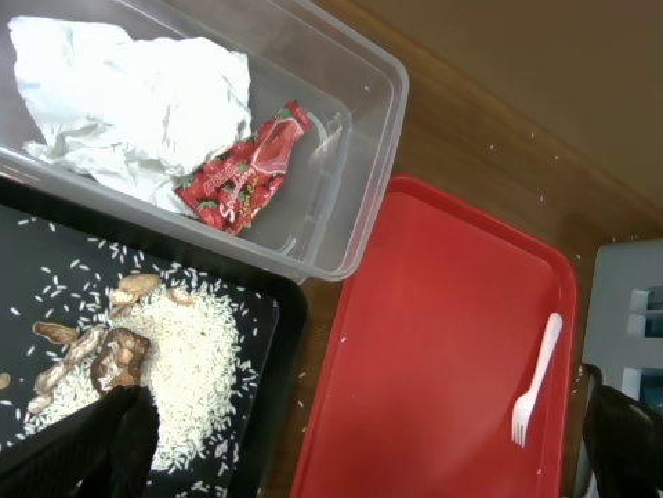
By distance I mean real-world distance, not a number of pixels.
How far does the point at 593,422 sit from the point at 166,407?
30.9 centimetres

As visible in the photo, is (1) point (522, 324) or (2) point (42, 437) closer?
(2) point (42, 437)

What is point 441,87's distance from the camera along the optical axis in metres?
0.497

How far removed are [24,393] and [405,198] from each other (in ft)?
1.115

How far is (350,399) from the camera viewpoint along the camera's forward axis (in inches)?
15.39

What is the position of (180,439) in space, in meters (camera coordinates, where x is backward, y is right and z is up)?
(-0.332, -0.108, -0.137)

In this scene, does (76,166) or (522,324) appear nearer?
(76,166)

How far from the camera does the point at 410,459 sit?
1.326 ft

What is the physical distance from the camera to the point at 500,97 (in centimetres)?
53.0

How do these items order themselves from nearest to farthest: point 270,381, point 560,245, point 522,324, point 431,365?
point 270,381 → point 431,365 → point 522,324 → point 560,245

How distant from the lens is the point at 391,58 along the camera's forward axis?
34.2cm

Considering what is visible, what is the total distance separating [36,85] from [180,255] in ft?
0.487

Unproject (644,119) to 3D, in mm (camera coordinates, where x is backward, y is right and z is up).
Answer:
(-496, 370, 153)

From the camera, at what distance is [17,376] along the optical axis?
0.304 metres

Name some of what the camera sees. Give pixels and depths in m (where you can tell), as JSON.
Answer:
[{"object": "crumpled napkin", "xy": [136, 96], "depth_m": 0.336}, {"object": "clear tub", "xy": [384, 139]}]

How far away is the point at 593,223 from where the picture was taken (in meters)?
0.566

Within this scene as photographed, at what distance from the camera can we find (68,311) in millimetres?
321

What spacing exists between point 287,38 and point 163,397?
0.952ft
